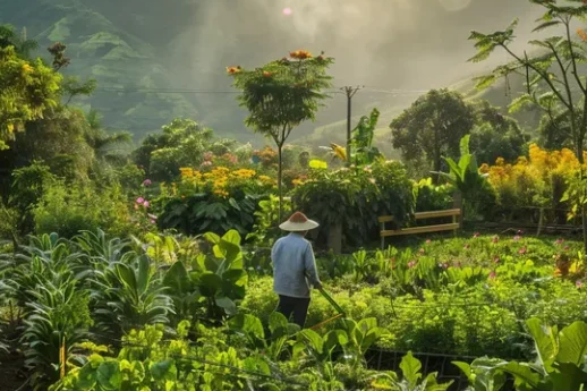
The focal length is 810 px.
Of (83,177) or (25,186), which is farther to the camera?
(83,177)

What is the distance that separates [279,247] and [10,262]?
239 centimetres

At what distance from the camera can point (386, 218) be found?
1454 centimetres

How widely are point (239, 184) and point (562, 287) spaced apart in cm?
936

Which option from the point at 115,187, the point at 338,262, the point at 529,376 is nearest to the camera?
the point at 529,376

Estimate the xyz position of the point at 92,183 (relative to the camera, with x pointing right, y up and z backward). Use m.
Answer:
(-4.61, 0.29, -18.57)

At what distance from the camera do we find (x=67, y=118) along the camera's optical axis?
20.7m

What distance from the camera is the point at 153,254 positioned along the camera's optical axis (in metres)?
8.96

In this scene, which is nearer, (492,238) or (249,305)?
(249,305)

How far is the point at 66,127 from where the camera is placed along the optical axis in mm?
20594

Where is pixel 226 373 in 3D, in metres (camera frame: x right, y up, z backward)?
(-0.35, -0.94, -4.25)

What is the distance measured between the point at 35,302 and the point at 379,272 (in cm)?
406

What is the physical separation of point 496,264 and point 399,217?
4.95m

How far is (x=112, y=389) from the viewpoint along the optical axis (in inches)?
161

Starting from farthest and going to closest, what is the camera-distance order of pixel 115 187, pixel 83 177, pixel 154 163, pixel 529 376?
pixel 154 163 > pixel 83 177 > pixel 115 187 > pixel 529 376

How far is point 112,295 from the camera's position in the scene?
21.4 ft

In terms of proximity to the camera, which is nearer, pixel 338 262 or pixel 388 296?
pixel 388 296

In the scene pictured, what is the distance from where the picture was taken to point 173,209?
15.2 meters

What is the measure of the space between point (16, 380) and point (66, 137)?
49.0 ft

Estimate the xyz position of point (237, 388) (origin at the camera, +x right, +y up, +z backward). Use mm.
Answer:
(-299, -1029, -4321)

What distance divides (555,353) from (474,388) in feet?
1.47

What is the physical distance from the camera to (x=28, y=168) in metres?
15.0

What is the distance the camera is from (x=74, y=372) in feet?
14.1
